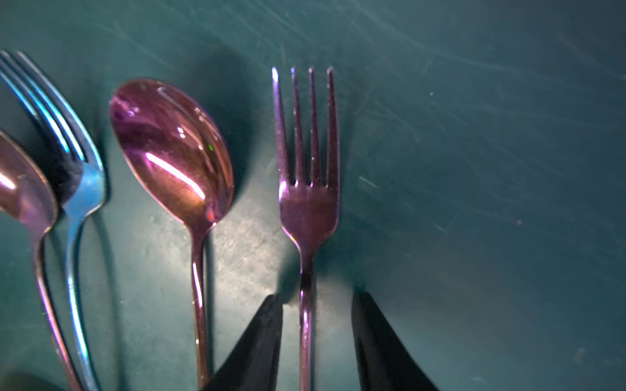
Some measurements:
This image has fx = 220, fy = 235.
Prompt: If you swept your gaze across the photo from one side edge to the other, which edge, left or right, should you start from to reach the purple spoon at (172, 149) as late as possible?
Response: Right.

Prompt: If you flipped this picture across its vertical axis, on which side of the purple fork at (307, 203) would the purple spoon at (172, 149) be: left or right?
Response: Right.

